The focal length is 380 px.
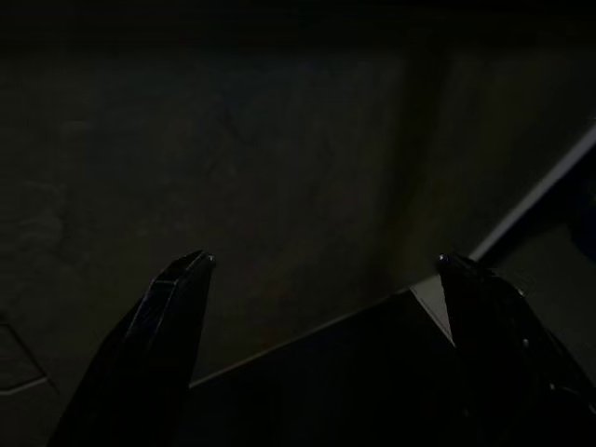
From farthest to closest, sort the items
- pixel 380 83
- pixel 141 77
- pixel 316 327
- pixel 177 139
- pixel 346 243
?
pixel 316 327, pixel 346 243, pixel 380 83, pixel 177 139, pixel 141 77

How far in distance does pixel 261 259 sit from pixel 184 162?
21.4 cm

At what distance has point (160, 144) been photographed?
30.0cm

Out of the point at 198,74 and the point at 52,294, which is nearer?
the point at 198,74

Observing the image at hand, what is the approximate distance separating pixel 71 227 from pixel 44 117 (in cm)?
10.5

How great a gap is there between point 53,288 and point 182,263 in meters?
0.327

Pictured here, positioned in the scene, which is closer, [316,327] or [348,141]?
[348,141]

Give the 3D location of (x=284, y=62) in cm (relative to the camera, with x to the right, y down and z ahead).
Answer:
(-1.4, -12.7, 30.5)

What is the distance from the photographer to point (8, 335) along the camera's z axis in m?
0.366

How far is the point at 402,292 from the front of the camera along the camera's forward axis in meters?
1.049

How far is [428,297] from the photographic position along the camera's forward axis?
3.373 feet

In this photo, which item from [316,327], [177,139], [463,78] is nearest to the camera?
[177,139]

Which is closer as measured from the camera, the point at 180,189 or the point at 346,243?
the point at 180,189

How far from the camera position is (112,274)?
378 mm

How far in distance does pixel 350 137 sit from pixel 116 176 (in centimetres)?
24.2

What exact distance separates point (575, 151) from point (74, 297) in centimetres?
110.0

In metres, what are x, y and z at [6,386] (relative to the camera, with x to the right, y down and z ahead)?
(-0.331, 0.187, 0.422)

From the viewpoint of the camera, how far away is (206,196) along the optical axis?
368mm

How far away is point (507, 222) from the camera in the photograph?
107.3 cm

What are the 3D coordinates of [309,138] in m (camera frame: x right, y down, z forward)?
(0.008, -0.083, 0.387)

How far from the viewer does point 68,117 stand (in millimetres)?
249

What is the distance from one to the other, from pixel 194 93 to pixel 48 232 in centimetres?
16.5

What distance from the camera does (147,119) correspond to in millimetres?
279
